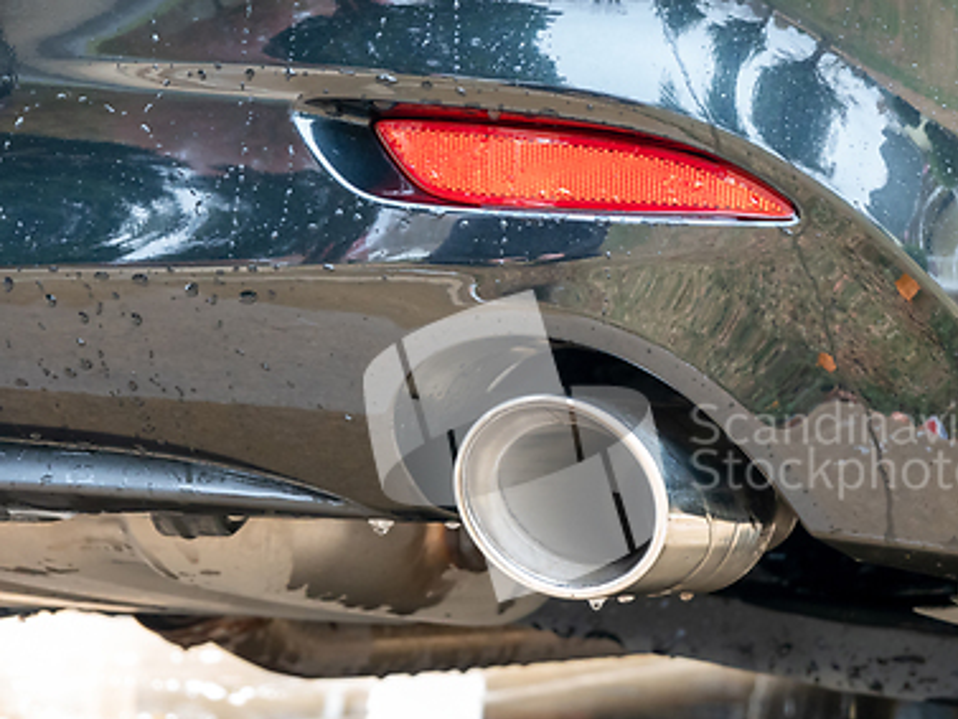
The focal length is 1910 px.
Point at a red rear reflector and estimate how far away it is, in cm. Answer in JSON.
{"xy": [570, 171], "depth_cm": 80.2}
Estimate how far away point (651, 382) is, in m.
0.852
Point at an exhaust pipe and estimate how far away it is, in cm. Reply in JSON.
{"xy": [611, 499], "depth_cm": 86.6}
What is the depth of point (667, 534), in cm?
81.2
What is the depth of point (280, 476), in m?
0.895
